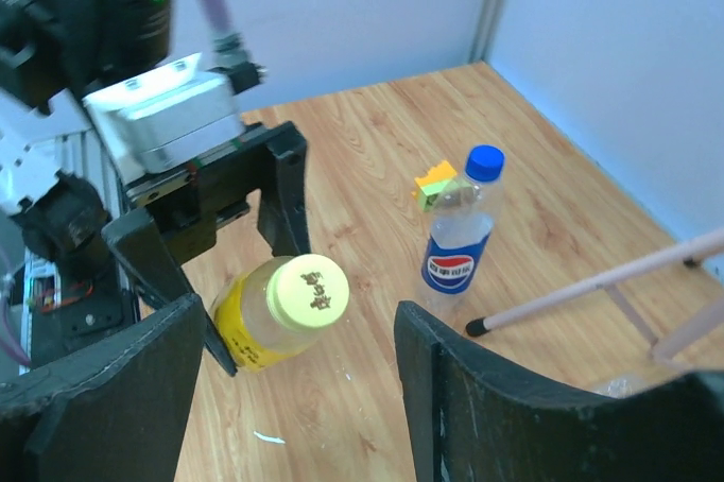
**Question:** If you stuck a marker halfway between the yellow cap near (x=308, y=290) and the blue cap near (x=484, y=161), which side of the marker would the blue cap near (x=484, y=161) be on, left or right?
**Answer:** Right

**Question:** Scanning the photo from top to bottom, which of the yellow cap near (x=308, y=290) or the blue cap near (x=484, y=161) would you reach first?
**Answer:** The blue cap

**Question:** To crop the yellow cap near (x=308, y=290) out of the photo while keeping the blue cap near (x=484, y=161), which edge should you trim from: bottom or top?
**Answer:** Bottom

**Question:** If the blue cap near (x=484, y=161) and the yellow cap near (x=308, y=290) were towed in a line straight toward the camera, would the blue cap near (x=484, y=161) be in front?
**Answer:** No

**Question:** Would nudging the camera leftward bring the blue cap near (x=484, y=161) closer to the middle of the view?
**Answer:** No

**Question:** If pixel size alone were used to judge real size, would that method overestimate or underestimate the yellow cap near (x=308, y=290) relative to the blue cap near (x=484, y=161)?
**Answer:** Overestimate

